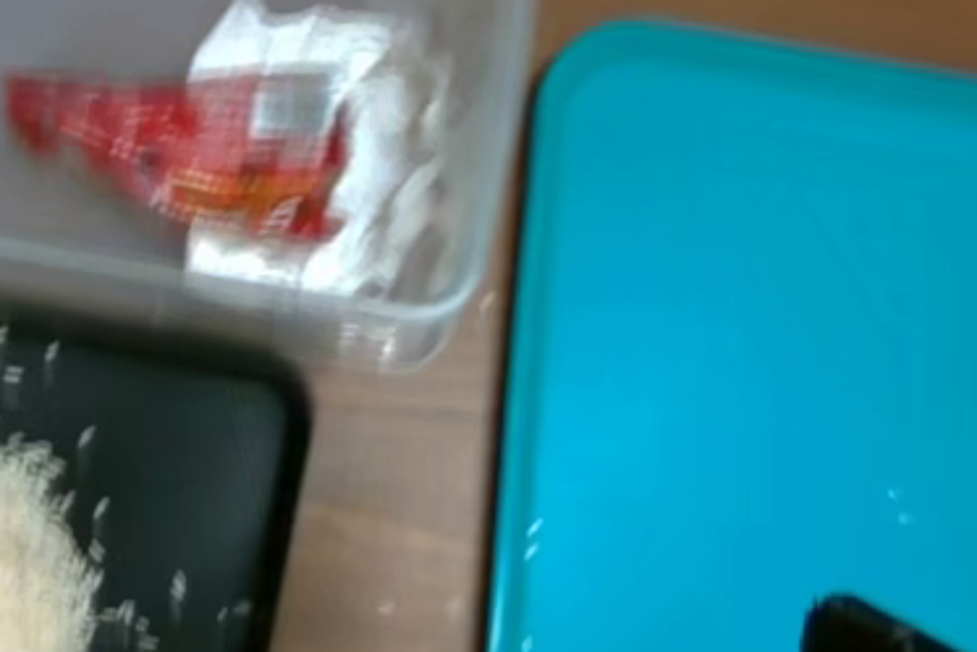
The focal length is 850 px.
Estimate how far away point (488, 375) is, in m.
0.361
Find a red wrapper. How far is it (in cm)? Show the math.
Position in the image: (223, 150)
Endpoints: (72, 157), (344, 157)
Size in pixels = 344 - 72 = 272 px
Physical size ≈ 10.2 cm
Depth = focal length * physical size / size in pixels = 850 * 10.2 / 272 = 31.9 cm
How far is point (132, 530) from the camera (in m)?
0.329
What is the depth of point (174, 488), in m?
0.334
